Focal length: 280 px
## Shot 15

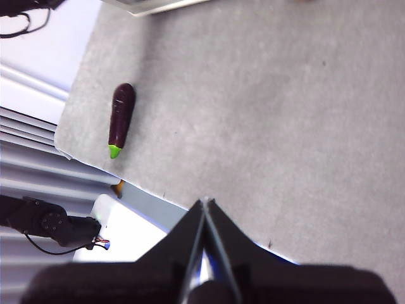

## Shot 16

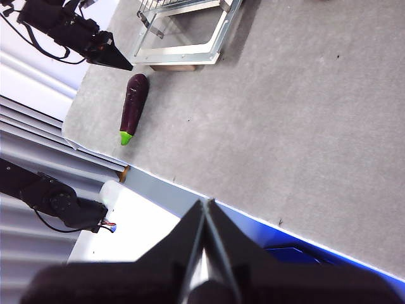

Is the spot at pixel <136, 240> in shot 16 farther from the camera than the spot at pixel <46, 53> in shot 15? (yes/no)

No.

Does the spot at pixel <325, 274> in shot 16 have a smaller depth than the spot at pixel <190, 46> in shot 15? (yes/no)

Yes.

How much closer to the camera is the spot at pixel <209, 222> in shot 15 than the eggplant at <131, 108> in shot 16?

53.4 centimeters.

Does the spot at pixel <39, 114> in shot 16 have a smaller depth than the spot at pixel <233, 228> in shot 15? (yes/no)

No.

